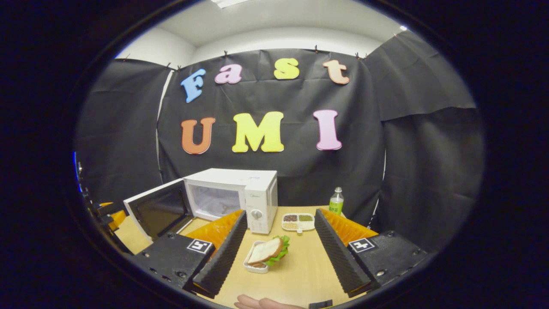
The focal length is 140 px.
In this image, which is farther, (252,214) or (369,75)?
(369,75)

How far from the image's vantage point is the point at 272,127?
0.905 metres

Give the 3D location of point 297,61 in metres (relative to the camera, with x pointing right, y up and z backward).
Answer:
(0.171, 0.862, -0.831)

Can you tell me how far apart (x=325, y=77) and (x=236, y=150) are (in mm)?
898

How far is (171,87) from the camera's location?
0.878 m

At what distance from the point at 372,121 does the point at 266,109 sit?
77.9 centimetres

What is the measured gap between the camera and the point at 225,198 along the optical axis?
2.577ft

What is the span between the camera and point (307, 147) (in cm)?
87.3

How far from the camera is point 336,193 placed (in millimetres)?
550

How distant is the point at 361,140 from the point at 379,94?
0.462m

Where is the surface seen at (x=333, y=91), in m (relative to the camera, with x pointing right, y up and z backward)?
(0.421, 0.544, -0.833)

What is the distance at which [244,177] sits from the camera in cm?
62.7

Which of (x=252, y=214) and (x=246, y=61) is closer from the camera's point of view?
(x=252, y=214)

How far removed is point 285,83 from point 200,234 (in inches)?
40.80

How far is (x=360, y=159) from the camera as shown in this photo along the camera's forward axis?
2.736 ft

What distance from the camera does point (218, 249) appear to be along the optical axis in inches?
2.58

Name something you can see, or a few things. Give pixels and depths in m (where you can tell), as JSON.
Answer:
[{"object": "green bottle", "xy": [336, 201], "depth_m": 0.530}, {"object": "white tray", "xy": [257, 269]}, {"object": "knob", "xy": [256, 214], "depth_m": 0.476}, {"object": "oven", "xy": [233, 193]}]
